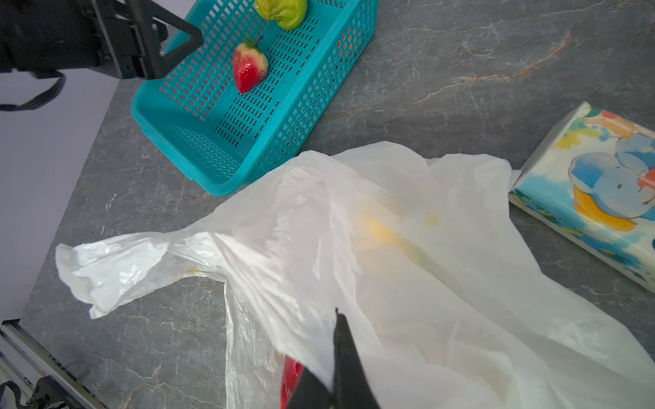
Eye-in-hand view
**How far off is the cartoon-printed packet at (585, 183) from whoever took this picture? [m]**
0.184

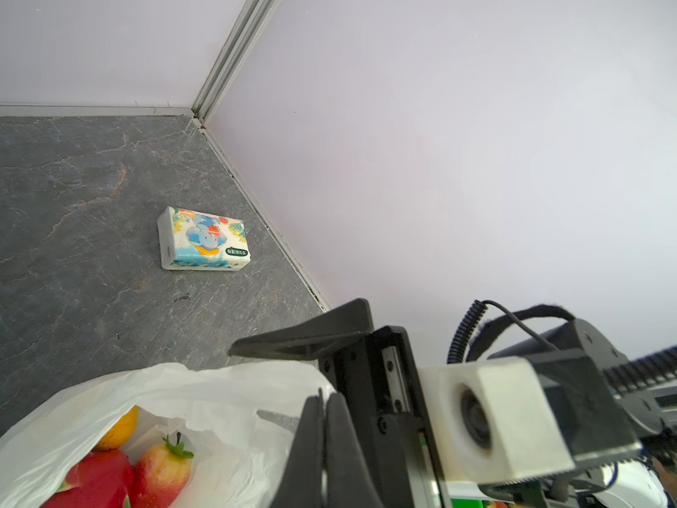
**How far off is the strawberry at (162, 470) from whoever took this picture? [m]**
0.318

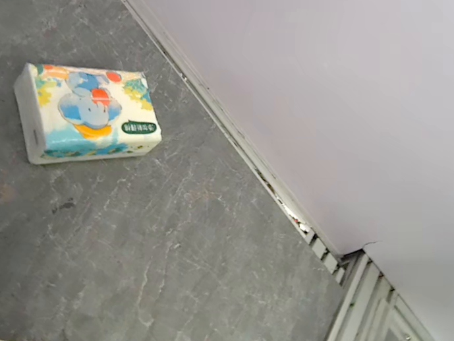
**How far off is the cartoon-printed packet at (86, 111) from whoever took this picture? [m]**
0.467

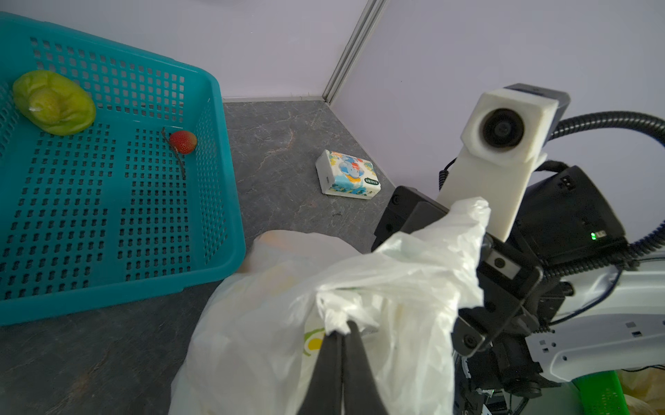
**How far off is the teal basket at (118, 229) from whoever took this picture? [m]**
0.308

